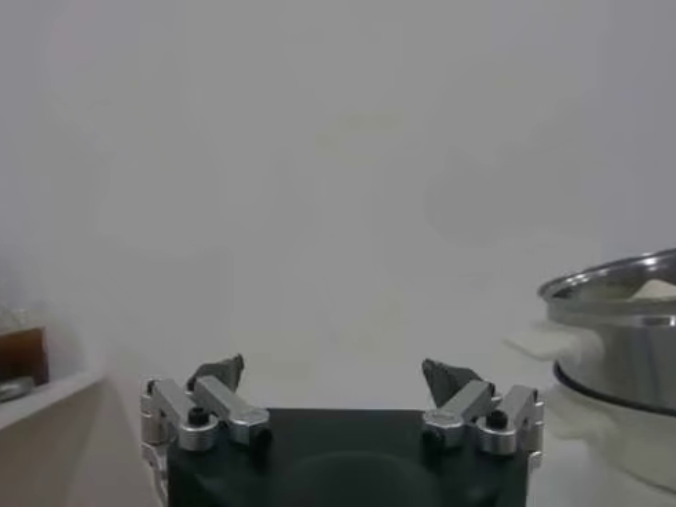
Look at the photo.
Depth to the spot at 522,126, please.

About 70.4 centimetres

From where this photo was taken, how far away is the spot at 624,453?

About 32.7 centimetres

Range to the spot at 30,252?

About 74.0 centimetres

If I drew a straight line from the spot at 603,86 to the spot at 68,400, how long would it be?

About 98.6 centimetres

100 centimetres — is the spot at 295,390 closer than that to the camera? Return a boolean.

True

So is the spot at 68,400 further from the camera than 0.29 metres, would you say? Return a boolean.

True

